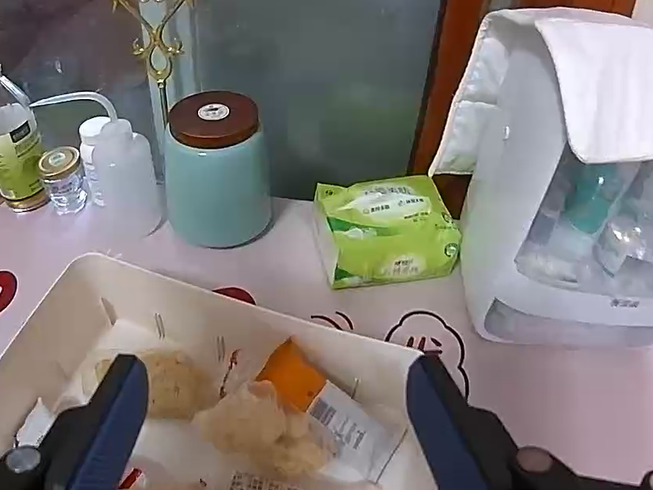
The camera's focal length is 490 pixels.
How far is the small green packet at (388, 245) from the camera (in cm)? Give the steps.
Actual span: about 10.0 cm
Edge pixels: (383, 180), (392, 282)
Span in the image = sqrt((392 - 383)^2 + (282 - 180)^2) = 102 px
Depth = focal length * actual span / span in the image = 490 * 10.0 / 102 = 48.0 cm
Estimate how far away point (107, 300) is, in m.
0.418
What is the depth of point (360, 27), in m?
0.451
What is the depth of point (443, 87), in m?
0.462
